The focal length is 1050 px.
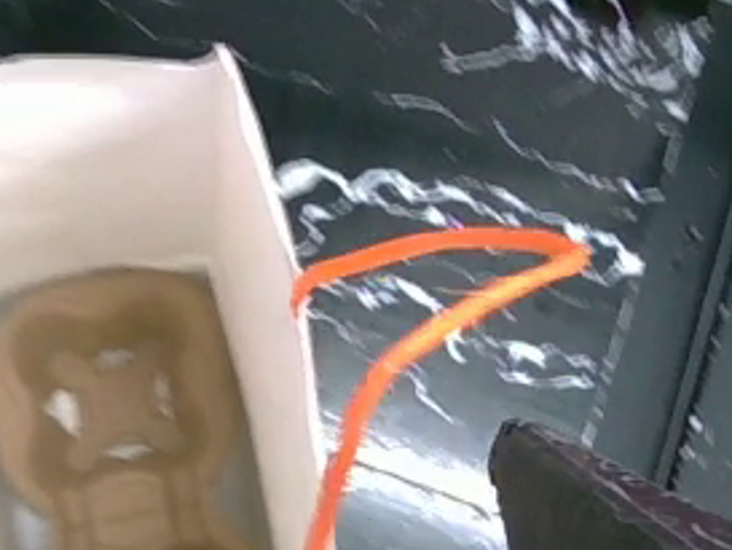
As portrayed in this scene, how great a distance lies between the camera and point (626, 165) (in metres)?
0.548

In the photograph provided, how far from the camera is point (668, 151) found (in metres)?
0.554

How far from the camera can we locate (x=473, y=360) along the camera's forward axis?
1.691 feet

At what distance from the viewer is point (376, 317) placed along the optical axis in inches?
20.26

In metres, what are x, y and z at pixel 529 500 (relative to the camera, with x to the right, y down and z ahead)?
(0.021, 0.029, 0.140)

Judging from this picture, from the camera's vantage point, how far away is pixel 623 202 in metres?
0.544

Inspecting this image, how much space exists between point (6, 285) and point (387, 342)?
183 millimetres

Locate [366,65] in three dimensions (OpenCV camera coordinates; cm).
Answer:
(-0.1, -10.7, 54.4)

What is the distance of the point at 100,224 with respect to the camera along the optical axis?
38.6 centimetres

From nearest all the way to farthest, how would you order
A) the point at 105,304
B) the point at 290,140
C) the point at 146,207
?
1. the point at 146,207
2. the point at 105,304
3. the point at 290,140

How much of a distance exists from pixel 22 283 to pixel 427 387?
19.9 cm

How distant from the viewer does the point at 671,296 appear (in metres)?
0.538

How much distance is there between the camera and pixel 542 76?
1.818 feet

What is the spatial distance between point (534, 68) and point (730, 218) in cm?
12.2

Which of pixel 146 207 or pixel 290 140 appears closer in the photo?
pixel 146 207

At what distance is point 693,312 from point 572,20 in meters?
0.161

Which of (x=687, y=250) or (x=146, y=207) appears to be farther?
(x=687, y=250)

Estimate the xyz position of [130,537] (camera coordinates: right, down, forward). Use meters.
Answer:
(-0.104, 0.116, 0.450)

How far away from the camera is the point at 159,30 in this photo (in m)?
0.535

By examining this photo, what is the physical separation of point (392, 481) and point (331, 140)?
6.73 inches

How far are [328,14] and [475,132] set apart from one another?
0.097 meters

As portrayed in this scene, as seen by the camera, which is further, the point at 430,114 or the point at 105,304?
the point at 430,114

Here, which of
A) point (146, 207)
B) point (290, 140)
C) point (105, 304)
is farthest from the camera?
point (290, 140)
